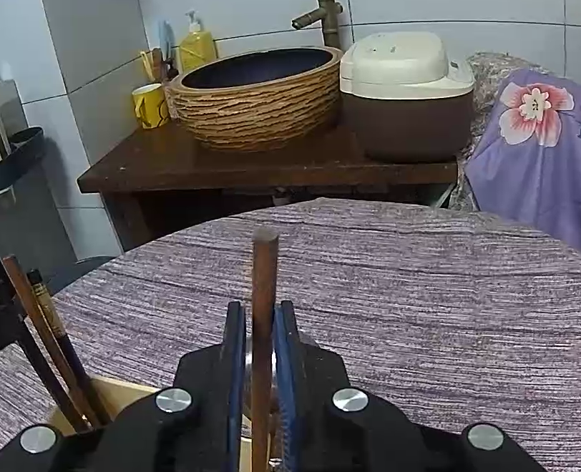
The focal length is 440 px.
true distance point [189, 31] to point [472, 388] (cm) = 107.7
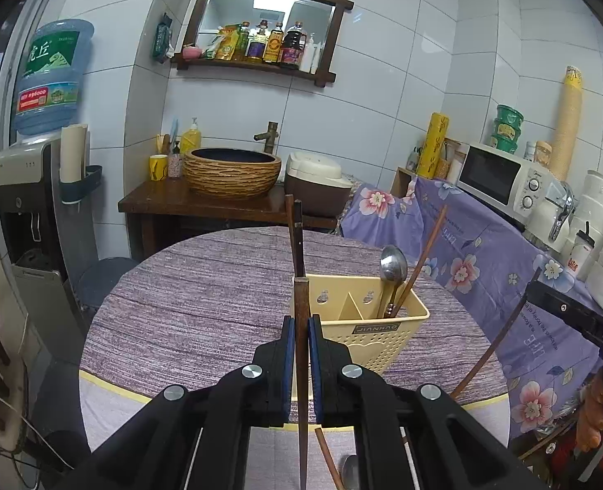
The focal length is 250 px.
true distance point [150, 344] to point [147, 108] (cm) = 93.0
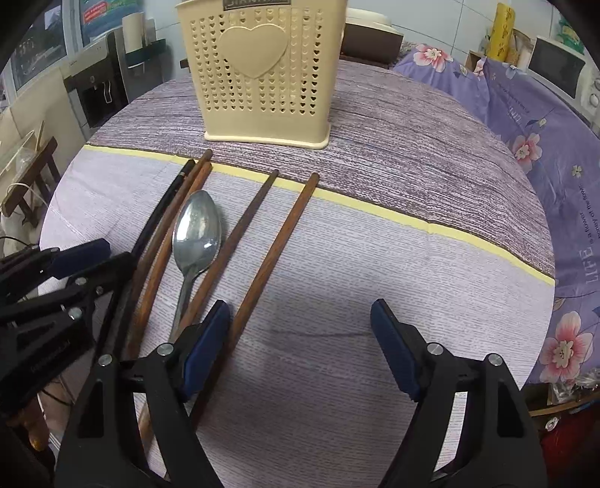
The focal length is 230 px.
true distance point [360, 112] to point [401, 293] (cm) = 24.5
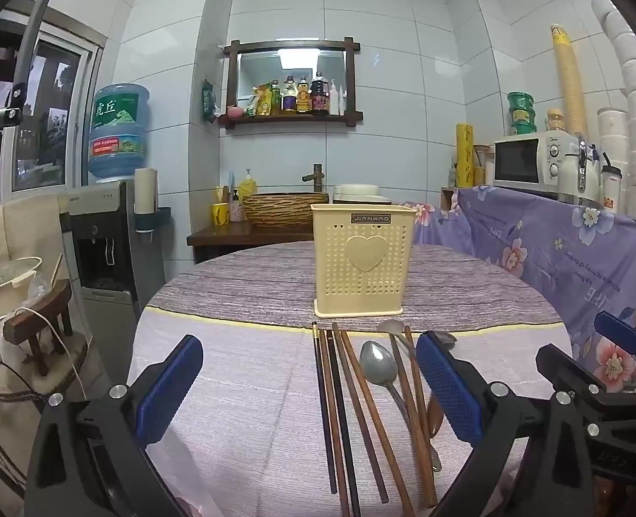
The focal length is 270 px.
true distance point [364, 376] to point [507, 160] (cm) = 119.3
